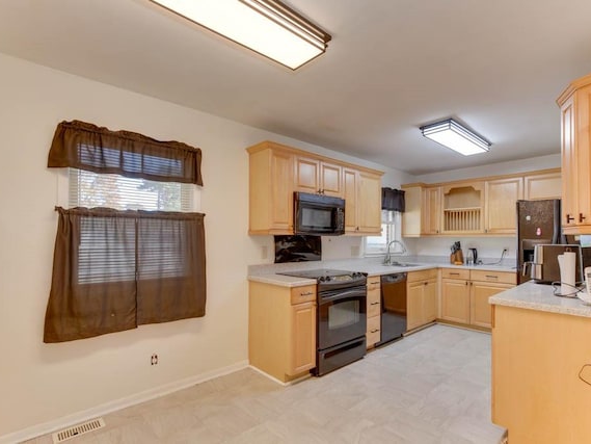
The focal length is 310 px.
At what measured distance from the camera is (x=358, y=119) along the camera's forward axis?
3.19 m

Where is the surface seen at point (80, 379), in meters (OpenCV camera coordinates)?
(-1.60, 1.16, 2.24)

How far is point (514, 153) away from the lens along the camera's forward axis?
4.43 m

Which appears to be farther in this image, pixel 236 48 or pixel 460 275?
pixel 460 275

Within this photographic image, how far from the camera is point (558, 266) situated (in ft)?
7.73

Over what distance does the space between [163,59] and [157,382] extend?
8.35 feet

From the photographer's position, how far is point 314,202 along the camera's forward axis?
3367mm

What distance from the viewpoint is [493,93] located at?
8.51 feet

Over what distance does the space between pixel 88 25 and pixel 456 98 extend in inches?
107

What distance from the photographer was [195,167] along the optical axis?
2.84 metres

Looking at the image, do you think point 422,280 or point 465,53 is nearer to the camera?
point 465,53

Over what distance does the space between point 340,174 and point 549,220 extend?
2.59 m

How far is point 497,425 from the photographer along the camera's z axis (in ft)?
7.15

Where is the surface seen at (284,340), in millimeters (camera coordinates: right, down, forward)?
(-110, 1089, 2846)

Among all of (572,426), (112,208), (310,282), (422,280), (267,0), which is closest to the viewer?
(267,0)

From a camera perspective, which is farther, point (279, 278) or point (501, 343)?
point (279, 278)

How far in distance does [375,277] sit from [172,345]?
235 centimetres

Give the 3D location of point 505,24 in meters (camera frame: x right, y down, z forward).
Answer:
(1.17, -1.10, 1.77)

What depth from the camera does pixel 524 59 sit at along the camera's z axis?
2.12m

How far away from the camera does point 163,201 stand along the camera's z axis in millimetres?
2703

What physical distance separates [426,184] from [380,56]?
3759 millimetres

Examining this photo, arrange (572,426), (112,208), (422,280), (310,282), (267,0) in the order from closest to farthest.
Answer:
(267,0)
(572,426)
(112,208)
(310,282)
(422,280)

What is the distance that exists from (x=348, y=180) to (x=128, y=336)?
2.86m
